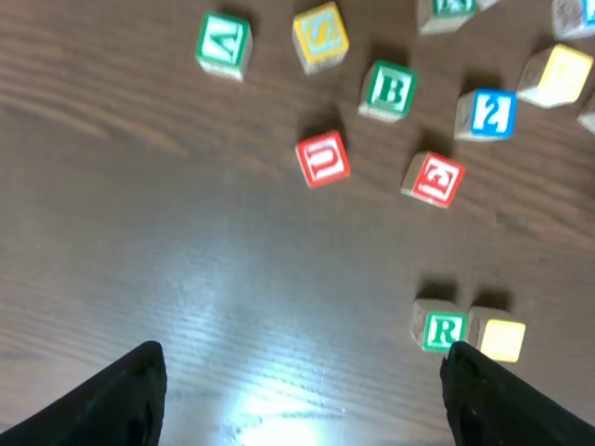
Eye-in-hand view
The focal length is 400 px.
what depth is point <497, 208> at
Give it in centimeters. Answer in JSON.
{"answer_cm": 31.3}
depth from camera for point <164, 304>
Give it in centimeters. Answer in JSON.
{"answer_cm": 31.4}
Taking depth into account, what's the distance between point <89, 319> and point <11, 356>? Give it in centimeters. Answer in JSON.
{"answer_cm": 7.0}
How far off is point <89, 319> from whoever took this picture? Give it in centimeters. Answer in JSON.
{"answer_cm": 31.4}
From this vantage point, how far off is point <16, 301>? Give it in centimeters. Answer in JSON.
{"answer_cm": 31.0}
